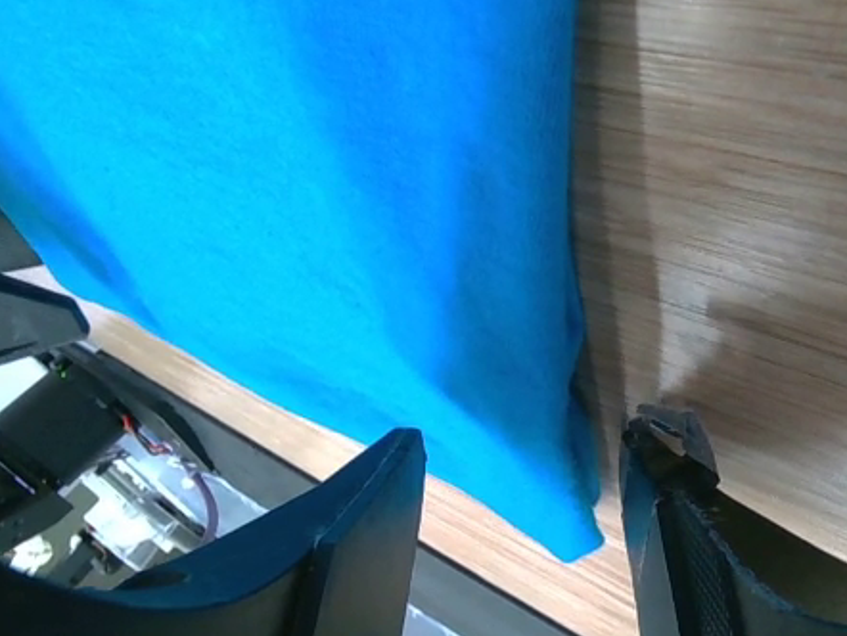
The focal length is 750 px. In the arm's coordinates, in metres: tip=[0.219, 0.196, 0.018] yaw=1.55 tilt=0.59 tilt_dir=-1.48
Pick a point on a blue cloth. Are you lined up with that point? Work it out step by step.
Blue cloth: at (271, 125)
Spot straight below the gripper: (521, 445)
Error right in the image ≈ -0.048 m
Error up in the image ≈ 0.057 m
Image right, in the arm's axes = (cos(yaw), sin(yaw)) = (cos(1.55), sin(1.55)) = (0.021, 1.000)
Image up, in the arm's axes = (-sin(yaw), cos(yaw)) = (-1.000, 0.021)
Move = error right × image right + error up × image up = -0.048 × (0.021, 1.000) + 0.057 × (-1.000, 0.021) = (-0.058, -0.047) m
Target = tip + move = (0.219, 0.196) + (-0.058, -0.047) = (0.161, 0.149) m
Distance to move = √((-0.058)² + (-0.047)²) = 0.075 m
Lined up (within 0.02 m)? 0.075 ≥ 0.02, so no
